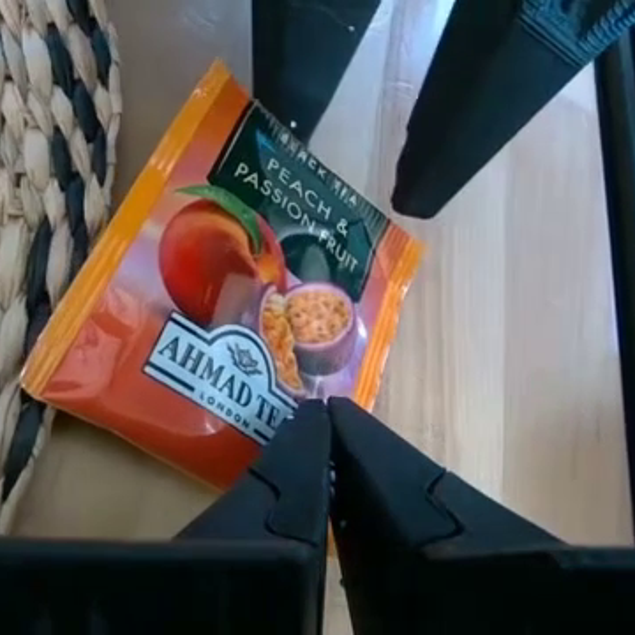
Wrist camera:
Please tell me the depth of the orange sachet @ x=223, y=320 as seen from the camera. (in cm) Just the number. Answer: 10.0
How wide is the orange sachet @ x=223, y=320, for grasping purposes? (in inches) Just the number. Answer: 2.3
